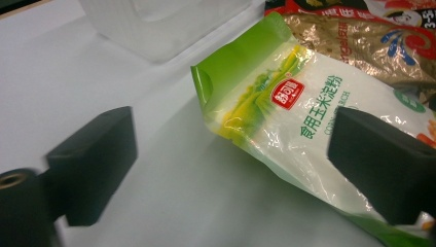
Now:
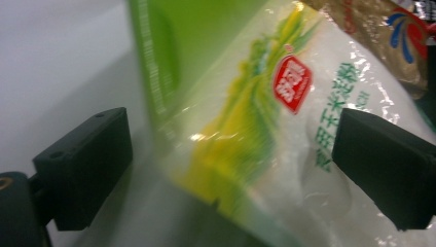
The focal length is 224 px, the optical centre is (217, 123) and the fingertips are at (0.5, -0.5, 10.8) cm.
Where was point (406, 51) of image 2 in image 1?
[405, 57]
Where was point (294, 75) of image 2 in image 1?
[288, 89]
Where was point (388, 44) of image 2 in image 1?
[384, 55]
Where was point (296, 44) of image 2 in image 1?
[294, 71]
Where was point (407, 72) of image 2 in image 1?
[408, 71]
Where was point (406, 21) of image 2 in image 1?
[404, 34]
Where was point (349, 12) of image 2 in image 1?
[344, 41]
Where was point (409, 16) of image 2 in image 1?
[407, 30]
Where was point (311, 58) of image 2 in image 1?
[304, 77]
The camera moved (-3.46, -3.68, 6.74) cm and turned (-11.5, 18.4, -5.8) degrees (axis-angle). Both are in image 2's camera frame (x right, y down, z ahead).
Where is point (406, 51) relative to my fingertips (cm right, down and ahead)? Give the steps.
Same point in image 1: (405, 57)
Lens distortion: small
Without the rotation = (405, 57) rotated by (11.5, -18.4, 5.8) degrees = (320, 37)
Parallax in x = 320 - 406 = -86 px
Pixels from centre = 320 - 217 = 103 px
Depth = (focal length × move right - pixels from centre × move ahead) / parallax = (224 × (-3.46) - 103 × 6.74) / (-86) = (-775.04 - 694.22) / (-86) = -1469.26 / (-86) = 17.1 cm
Right of the camera ≈ 14.6 cm
Down from the camera ≈ -5.5 cm
From the fingertips = (right, down, depth) - fingertips = (14.6, -5.5, 17.1) - (0.5, -0.5, 10.8) = (14.1, -5.0, 6.3) cm
Between the fingers? no
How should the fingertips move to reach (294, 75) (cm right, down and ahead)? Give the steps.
Same point in image 1: (288, 89)
Lens distortion: small
Without the rotation = (288, 89) rotated by (11.5, -18.4, 5.8) degrees = (221, 48)
Parallax in x = 221 - 294 = -73 px
Pixels from centre = 221 - 217 = 4 px
Depth = (focal length × move right - pixels from centre × move ahead) / parallax = (224 × (-3.46) - 4 × 6.74) / (-73) = (-775.04 - 26.96) / (-73) = -802 / (-73) = 11.0 cm
Right of the camera = (x - centre x) × depth / focal length = (294 - 217) × 11.0 / 224 = 3.8 cm
Down from the camera = (y - centre y) × depth / focal length = (75 - 123) × 11.0 / 224 = -2.4 cm
From the fingertips = (right, down, depth) - fingertips = (3.8, -2.4, 11.0) - (0.5, -0.5, 10.8) = (3.3, -1.9, 0.2) cm
Between the fingers? maybe
